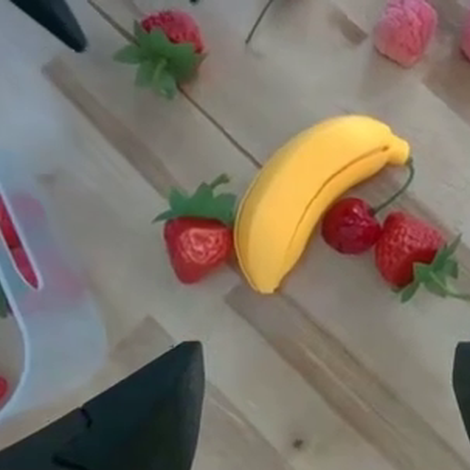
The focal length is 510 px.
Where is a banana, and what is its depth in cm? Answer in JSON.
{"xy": [309, 199], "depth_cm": 21.7}
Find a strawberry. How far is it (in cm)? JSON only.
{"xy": [197, 241], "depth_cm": 22.0}
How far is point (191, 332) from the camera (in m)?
0.244
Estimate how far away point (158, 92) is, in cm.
25.5
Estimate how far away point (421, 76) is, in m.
0.250
